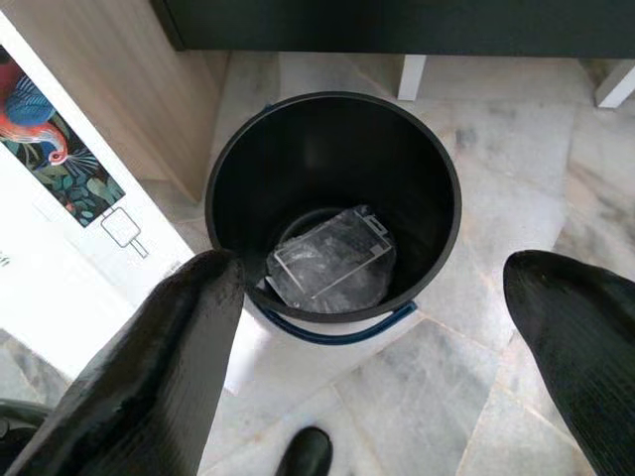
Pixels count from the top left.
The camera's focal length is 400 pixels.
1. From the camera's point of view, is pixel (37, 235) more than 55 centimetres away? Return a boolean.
false
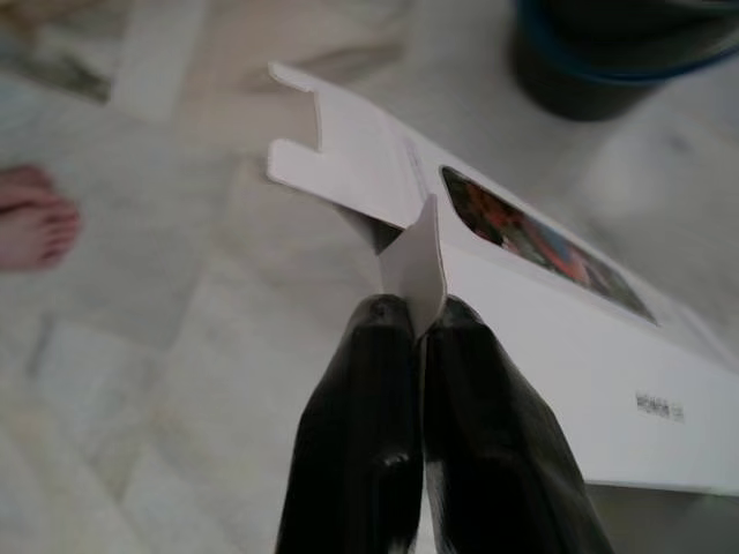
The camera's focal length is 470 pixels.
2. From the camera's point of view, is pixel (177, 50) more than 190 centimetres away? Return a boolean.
false
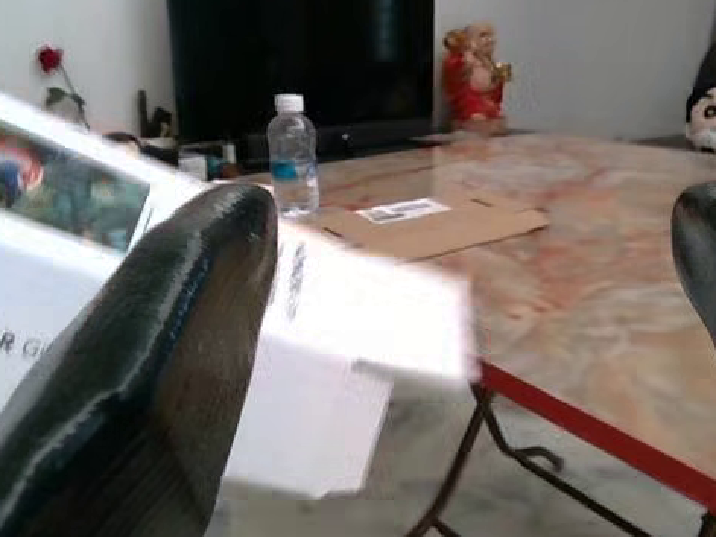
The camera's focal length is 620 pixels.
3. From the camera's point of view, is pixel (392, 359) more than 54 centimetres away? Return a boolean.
false
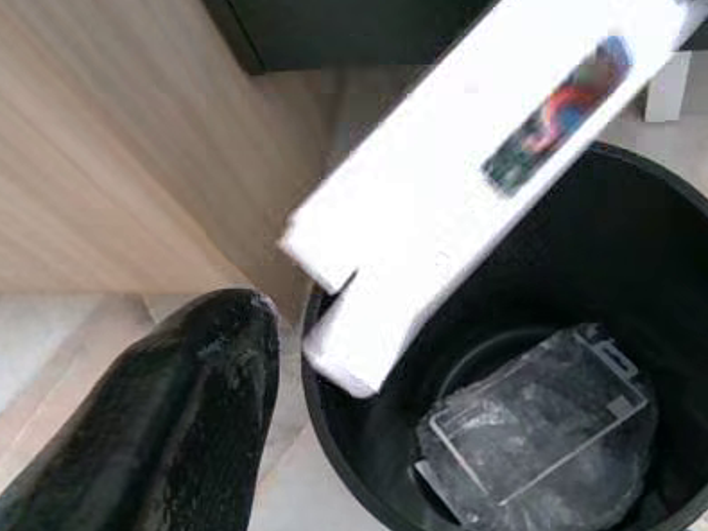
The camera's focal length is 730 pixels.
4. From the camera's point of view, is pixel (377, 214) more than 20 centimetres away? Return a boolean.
true
